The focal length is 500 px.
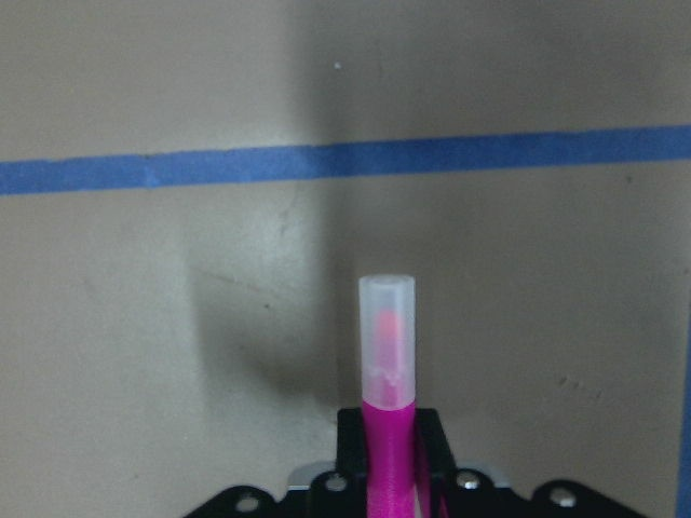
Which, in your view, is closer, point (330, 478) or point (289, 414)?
point (330, 478)

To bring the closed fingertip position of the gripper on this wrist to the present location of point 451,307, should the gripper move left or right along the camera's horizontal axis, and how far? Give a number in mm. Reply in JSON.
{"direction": "right", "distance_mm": 21}

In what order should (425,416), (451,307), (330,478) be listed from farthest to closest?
(451,307) → (425,416) → (330,478)

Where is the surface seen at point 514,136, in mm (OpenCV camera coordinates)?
(50, -38, 151)

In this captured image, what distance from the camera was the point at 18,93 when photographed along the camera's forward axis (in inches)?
5.88

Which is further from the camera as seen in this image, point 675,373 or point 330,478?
point 675,373

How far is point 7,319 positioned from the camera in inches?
6.32

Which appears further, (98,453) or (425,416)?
(98,453)

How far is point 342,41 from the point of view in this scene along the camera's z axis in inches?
5.77

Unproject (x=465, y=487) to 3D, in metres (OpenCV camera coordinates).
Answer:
(0.026, 0.050, 0.111)

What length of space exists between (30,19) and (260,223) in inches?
3.51

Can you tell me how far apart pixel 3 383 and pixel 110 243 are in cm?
6.1

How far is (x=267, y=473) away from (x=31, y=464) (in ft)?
0.262

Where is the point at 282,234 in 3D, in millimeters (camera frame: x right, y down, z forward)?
(-21, -8, 156)

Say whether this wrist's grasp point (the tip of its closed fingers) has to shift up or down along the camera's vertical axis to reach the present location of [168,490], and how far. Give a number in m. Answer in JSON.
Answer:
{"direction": "down", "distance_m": 0.021}

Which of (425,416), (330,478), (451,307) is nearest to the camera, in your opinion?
(330,478)

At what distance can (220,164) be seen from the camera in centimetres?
15.3

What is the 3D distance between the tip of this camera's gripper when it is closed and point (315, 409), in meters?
0.025

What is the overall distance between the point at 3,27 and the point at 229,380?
0.126 metres

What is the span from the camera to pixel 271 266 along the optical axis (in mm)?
158

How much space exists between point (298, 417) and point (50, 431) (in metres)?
0.083

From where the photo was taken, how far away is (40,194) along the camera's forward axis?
15.4cm

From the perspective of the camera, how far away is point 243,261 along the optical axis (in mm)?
157

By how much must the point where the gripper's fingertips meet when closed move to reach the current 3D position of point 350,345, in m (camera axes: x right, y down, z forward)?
(-0.012, -0.030, 0.002)

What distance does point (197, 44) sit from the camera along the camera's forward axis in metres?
0.147

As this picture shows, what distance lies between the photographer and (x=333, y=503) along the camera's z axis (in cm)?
10.6

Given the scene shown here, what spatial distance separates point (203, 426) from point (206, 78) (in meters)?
0.111
